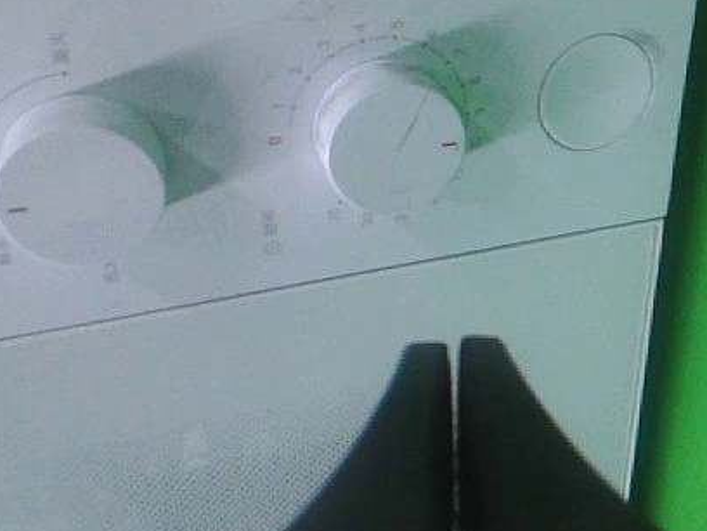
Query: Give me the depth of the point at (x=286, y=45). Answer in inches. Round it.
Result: 8 inches
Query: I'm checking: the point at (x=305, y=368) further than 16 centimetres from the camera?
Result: yep
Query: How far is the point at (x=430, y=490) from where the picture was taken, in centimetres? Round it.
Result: 8 centimetres
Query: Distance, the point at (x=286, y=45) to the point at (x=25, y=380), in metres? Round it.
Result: 0.11 metres
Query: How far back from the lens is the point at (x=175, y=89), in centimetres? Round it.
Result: 21 centimetres
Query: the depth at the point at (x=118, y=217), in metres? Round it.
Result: 0.21 metres
